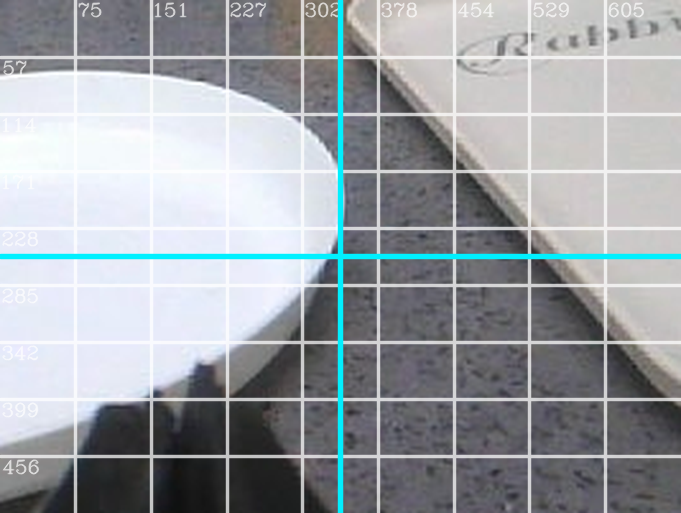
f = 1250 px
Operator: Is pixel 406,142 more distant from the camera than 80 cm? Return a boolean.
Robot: false
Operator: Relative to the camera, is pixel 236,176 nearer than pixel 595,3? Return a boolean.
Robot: true
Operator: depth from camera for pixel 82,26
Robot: 48.0 cm
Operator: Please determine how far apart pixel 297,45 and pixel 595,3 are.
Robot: 10.3 cm
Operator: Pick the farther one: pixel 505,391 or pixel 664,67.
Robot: pixel 664,67
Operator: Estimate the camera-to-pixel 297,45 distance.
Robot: 44.2 cm
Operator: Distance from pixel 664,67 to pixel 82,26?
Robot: 21.9 cm
